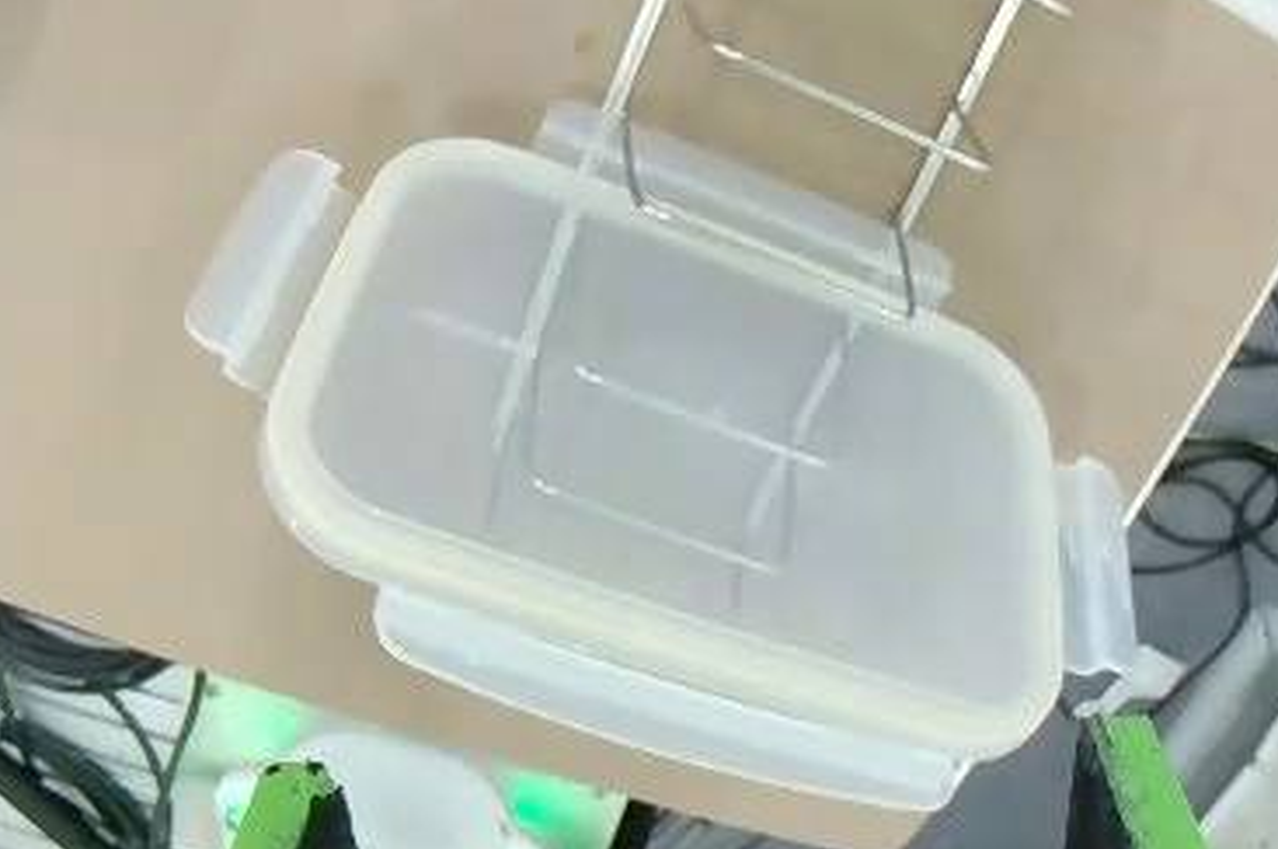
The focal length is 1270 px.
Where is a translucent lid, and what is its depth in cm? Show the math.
Pixel: (673, 454)
Edge pixels: (307, 316), (1055, 581)
Apparent size = √((1055 - 307)² + (581 - 316)²) = 794 px
Actual size ≈ 18.1 cm
Depth = focal length · actual size / apparent size = 1270 · 18.1 / 794 = 29.0 cm
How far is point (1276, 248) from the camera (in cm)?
37.1
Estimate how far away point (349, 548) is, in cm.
22.9
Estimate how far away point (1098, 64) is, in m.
0.340
